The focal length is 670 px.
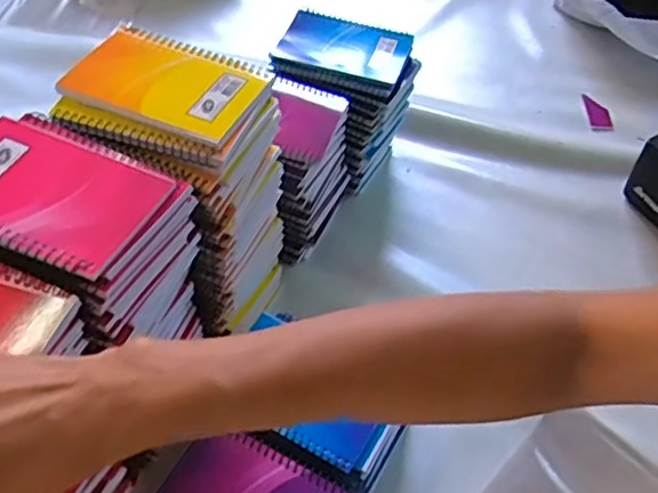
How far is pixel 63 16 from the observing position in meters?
1.021

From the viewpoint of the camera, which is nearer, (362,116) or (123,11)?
(362,116)

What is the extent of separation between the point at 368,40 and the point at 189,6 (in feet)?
1.422

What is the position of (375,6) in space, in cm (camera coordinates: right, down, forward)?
(8.6, -44.6, 120.1)

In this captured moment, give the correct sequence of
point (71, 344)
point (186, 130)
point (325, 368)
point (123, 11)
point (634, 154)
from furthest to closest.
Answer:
point (123, 11) > point (634, 154) > point (186, 130) > point (71, 344) > point (325, 368)

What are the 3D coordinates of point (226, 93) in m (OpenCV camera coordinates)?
(-0.072, -0.111, 0.477)

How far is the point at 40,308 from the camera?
0.373 m

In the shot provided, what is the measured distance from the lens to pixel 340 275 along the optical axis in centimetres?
71.3

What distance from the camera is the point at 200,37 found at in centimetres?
94.0

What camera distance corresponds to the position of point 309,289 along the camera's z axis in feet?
2.370

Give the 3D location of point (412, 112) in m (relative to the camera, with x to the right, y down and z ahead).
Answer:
(0.107, -0.172, 0.834)

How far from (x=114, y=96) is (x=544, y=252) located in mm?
470

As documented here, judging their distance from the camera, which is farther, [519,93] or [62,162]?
[519,93]

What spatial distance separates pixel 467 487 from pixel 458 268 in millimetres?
219

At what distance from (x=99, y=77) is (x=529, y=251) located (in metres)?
0.467

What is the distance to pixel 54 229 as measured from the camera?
40.3cm

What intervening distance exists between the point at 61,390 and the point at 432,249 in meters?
0.480

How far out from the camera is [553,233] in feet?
2.418

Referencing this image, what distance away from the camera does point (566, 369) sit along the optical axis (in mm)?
330

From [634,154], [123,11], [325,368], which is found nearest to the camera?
[325,368]

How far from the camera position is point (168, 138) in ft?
1.495

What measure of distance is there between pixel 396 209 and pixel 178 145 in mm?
348
